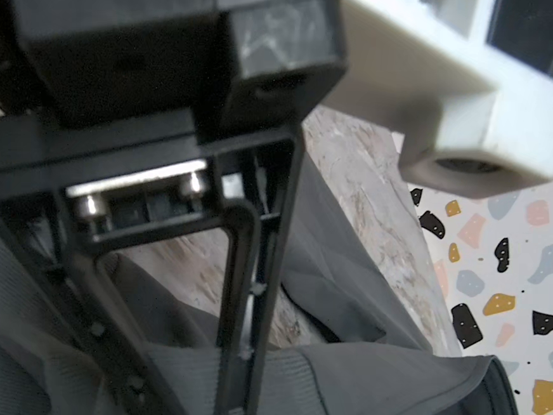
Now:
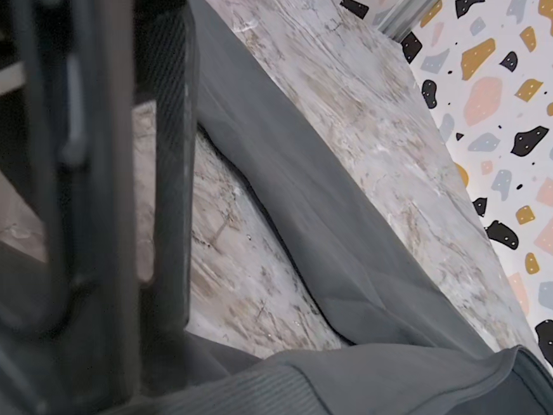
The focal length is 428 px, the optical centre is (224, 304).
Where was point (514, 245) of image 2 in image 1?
[441, 235]
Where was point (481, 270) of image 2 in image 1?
[412, 255]
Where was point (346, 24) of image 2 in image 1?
hidden
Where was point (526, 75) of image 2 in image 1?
hidden
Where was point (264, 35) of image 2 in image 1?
hidden
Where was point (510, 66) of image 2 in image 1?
hidden
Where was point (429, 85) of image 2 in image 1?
hidden
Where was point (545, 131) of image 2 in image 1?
hidden
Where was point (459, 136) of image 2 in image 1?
hidden
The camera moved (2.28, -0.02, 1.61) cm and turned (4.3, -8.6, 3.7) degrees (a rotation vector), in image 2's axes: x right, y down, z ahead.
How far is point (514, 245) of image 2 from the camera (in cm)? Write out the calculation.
Match in image 1: (441, 235)
Lens distortion: small
With the camera's turn undone = (441, 235) rotated by (-4.3, 8.6, -3.7) degrees = (522, 246)
Parallax in x = 522 - 514 = 8 px, too small to triangulate
Estimated depth ≈ 57.4 cm
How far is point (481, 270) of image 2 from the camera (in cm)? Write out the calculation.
Match in image 1: (412, 255)
Lens distortion: small
With the camera's turn undone = (412, 255) rotated by (-4.3, 8.6, -3.7) degrees = (490, 270)
Parallax in x = 490 - 481 = 9 px, too small to triangulate
Estimated depth ≈ 50.3 cm
